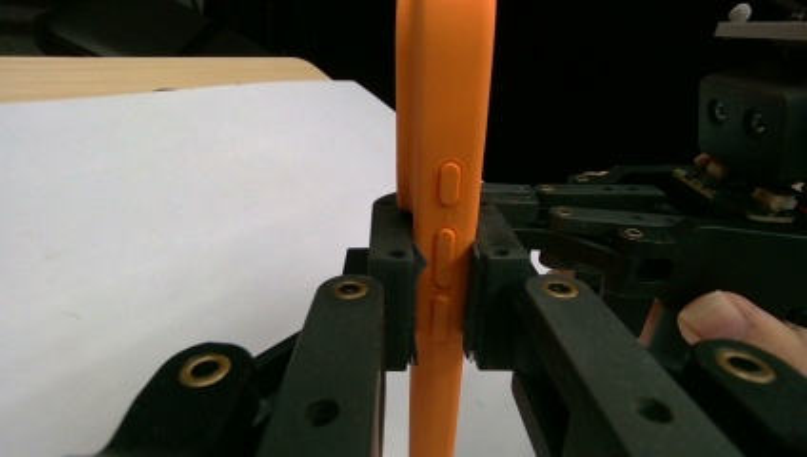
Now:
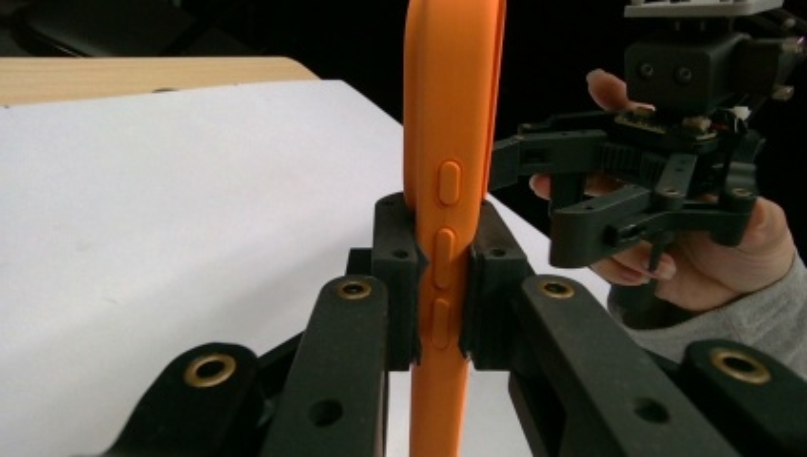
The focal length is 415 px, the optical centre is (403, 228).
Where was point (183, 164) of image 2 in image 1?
[174, 167]
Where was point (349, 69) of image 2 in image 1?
[363, 71]
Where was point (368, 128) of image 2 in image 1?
[378, 130]
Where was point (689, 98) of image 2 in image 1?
moved
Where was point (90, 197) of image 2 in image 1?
[66, 201]
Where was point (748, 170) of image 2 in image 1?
moved
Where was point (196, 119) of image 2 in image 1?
[193, 119]
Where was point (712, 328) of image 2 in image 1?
hidden
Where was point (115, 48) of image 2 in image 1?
[132, 51]
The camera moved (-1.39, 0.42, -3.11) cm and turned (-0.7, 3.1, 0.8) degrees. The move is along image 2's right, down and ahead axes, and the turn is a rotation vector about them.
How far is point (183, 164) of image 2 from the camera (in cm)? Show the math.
In image 1: (174, 167)
Lens distortion: small
Corrected for the turn = (174, 167) rotated by (0.7, -3.1, -0.8) degrees = (142, 163)
Shift in x = 142 − 183 = -41 px
Pixels from centre = 142 − 403 = -261 px
Depth = (focal length × move right − pixels from centre × move ahead) / shift = (415 × (-1.39) − (-261) × (-3.11)) / (-41) = (-576.85 − 811.71) / (-41) = -1388.56 / (-41) = 33.9 cm
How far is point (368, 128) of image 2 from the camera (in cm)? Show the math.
In image 1: (378, 130)
Lens distortion: small
Corrected for the turn = (378, 130) rotated by (0.7, -3.1, -0.8) degrees = (354, 125)
Shift in x = 354 − 368 = -14 px
Pixels from centre = 354 − 403 = -49 px
Depth = (focal length × move right − pixels from centre × move ahead) / shift = (415 × (-1.39) − (-49) × (-3.11)) / (-14) = (-576.85 − 152.39) / (-14) = -729.24 / (-14) = 52.1 cm
